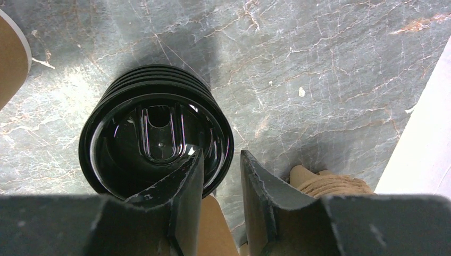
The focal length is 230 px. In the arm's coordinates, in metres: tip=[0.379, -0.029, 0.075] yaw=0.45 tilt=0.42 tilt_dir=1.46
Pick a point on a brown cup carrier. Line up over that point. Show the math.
Brown cup carrier: at (14, 46)
Where the gripper would land: (221, 154)
Error right in the image ≈ -0.111 m
Error up in the image ≈ 0.064 m
Image right, in the arm's axes = (cos(yaw), sin(yaw)) = (cos(0.45), sin(0.45)) = (0.900, 0.435)
Image up, in the arm's axes = (-sin(yaw), cos(yaw)) = (-0.435, 0.900)
Move = error right × image right + error up × image up = -0.111 × (0.900, 0.435) + 0.064 × (-0.435, 0.900) = (-0.128, 0.009) m
Goal = tip + move = (0.379, -0.029) + (-0.128, 0.009) = (0.251, -0.020) m
Length of the move = √((-0.128)² + 0.009²) = 0.128 m
Lined up before moving (within 0.02 m)? 0.128 ≥ 0.02, so no
